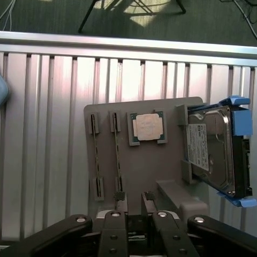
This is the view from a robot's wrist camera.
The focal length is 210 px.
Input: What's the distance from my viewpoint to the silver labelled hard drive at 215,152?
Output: 255 mm
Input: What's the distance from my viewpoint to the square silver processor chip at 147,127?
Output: 352 mm
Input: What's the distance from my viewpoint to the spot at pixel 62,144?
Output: 364 mm
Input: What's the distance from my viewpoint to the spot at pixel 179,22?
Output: 1214 mm
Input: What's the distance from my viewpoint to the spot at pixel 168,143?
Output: 368 mm
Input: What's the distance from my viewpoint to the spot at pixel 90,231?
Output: 98 mm
